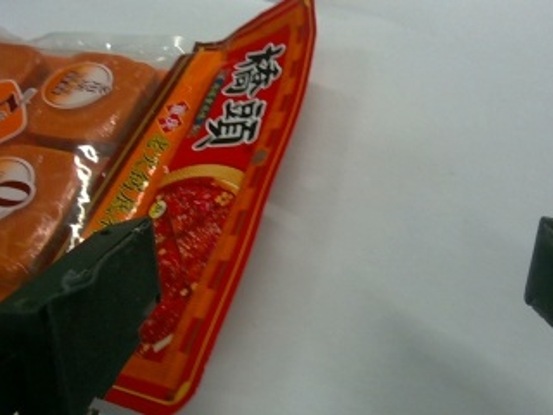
Operator: Seen from the camera, which is farther off, the point near (204, 215) or point (247, 61)?
Robot: point (247, 61)
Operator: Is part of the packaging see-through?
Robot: Yes, the left part is clear.
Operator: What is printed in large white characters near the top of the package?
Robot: Two large Chinese characters, 橋頭, are printed there in white with dark outlines.
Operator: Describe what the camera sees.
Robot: A red and orange food package with Chinese writing lies on a plain white surface at the left, with reddish-brown blocks showing through its clear plastic. Dark gripper fingers reach in from the left and right edges, and the one on the left covers part of the package. The rest of the surface is empty.
